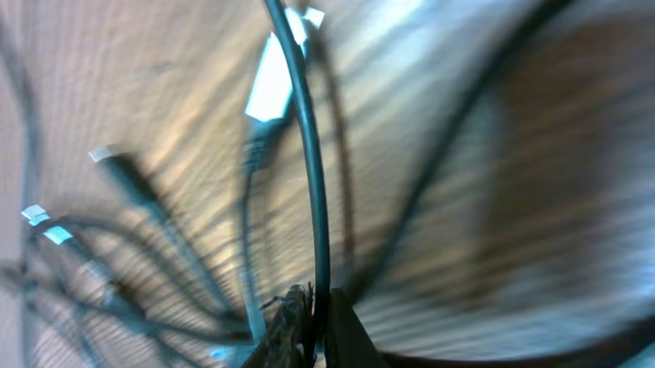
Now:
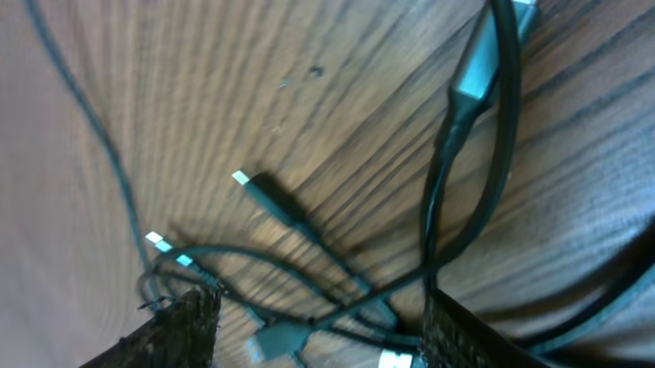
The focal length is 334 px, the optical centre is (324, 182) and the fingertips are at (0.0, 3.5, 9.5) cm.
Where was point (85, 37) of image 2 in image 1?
out of view
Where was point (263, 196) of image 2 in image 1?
[123, 176]
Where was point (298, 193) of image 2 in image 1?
[154, 177]
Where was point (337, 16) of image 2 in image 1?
[169, 23]
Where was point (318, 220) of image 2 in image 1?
[169, 204]
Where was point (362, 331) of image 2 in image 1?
[196, 323]
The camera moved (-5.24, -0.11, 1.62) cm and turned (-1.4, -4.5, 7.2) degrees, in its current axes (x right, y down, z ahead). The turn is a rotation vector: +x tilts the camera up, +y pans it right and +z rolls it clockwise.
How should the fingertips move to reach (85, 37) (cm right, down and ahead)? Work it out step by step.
Match in image 1: out of view, so can't triangulate
Estimated depth: about 15.8 cm
Right of the camera: about -11.5 cm
Down from the camera: about -7.0 cm
From the fingertips = (right, down, depth) - fingertips = (-11.5, -7.0, 15.8) - (0.0, 3.5, 9.5) = (-11.5, -10.5, 6.3) cm
Between the fingers? no
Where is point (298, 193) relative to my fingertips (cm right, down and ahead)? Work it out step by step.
Match in image 1: (154, 177)
Lens distortion: small
With the camera's turn undone = (154, 177) rotated by (1.4, 4.5, -7.2) degrees = (186, 188)
Disparity in x = 186 - 298 = -112 px
Pixels from centre = 186 - 324 = -138 px
Depth = (focal length * move right - pixels from centre * move ahead) / disparity = (334 * (-5.24) - (-138) * 1.62) / (-112) = (-1750.16 - (-223.56)) / (-112) = -1526.6 / (-112) = 13.6 cm
Right of the camera = (x - centre x) * depth / focal length = (298 - 324) * 13.6 / 334 = -1.1 cm
Down from the camera = (y - centre y) * depth / focal length = (193 - 182) * 13.6 / 334 = 0.4 cm
From the fingertips = (right, down, depth) - fingertips = (-1.1, 0.4, 13.6) - (0.0, 3.5, 9.5) = (-1.1, -3.1, 4.1) cm
Between the fingers? no
